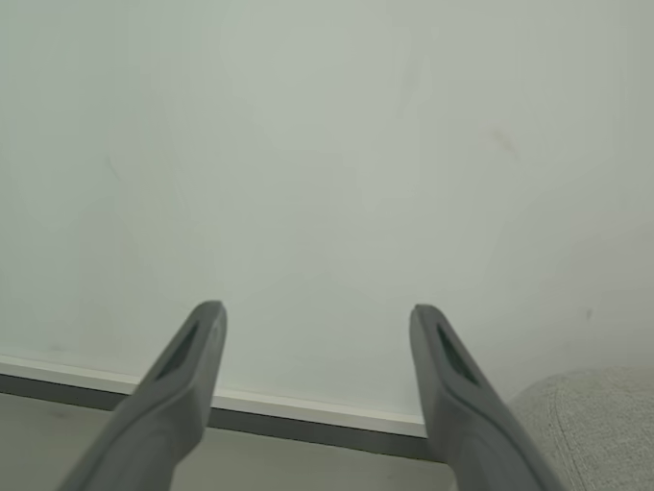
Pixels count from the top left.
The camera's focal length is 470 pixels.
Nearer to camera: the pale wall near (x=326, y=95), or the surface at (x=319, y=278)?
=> The pale wall near (x=326, y=95).
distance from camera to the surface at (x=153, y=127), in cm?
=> 52.0 cm.
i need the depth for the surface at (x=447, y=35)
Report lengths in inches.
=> 17.7 in.
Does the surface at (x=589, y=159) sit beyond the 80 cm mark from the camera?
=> No.
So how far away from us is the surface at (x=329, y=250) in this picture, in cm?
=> 54.6 cm.
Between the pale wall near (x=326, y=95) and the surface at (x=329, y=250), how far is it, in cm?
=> 16.8 cm.
